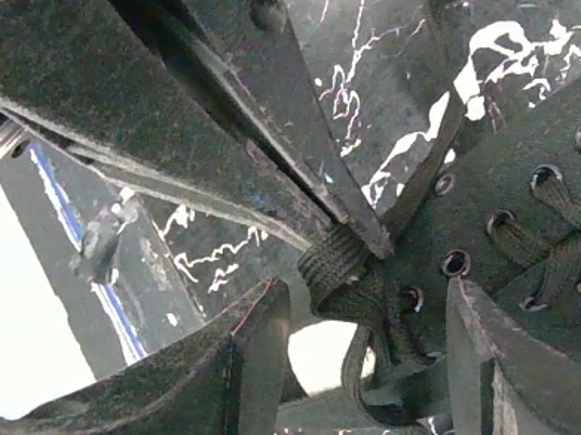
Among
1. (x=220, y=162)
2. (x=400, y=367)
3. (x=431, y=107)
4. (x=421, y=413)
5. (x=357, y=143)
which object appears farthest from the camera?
(x=357, y=143)

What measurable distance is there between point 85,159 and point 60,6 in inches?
3.26

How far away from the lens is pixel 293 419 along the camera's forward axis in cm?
22.3

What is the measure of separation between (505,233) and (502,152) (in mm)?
24

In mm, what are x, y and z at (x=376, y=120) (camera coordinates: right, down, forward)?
(34, -37, 248)

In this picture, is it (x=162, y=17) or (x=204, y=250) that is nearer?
(x=162, y=17)

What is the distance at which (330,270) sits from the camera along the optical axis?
16.1 cm

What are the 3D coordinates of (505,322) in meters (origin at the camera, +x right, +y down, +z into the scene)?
(0.037, 0.018, 0.106)

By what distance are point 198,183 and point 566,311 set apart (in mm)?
100

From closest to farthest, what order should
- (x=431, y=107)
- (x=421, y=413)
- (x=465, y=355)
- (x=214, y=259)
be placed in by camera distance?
(x=465, y=355) → (x=421, y=413) → (x=431, y=107) → (x=214, y=259)

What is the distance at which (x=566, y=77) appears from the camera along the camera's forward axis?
19.3 cm

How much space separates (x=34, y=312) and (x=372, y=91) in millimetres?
325

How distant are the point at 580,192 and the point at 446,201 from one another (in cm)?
4.0

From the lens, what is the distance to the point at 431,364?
6.74 inches

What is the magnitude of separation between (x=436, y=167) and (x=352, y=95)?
0.071 meters

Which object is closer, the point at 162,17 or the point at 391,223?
the point at 162,17

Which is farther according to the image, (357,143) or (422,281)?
(357,143)

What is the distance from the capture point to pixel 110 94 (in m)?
0.106

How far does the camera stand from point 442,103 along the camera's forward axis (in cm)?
22.7

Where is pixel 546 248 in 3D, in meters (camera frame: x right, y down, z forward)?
(0.063, 0.008, 0.152)

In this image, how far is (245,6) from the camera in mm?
115

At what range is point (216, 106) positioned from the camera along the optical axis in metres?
0.130

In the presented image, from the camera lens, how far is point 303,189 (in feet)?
0.487
